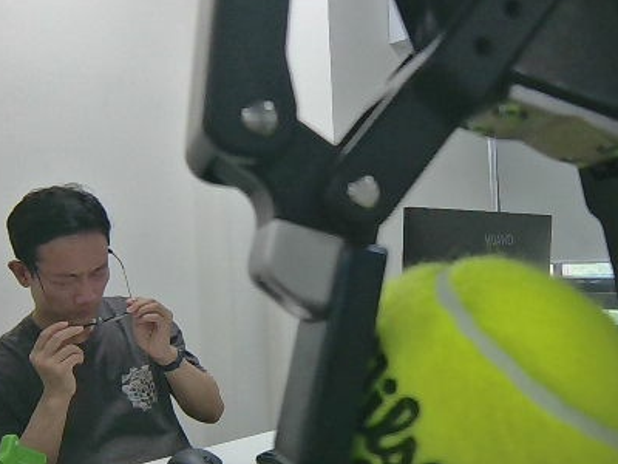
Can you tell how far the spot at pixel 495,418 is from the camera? 10.3 centimeters
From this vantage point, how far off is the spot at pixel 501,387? 10.5 centimeters
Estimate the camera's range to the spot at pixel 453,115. 11.8 centimeters
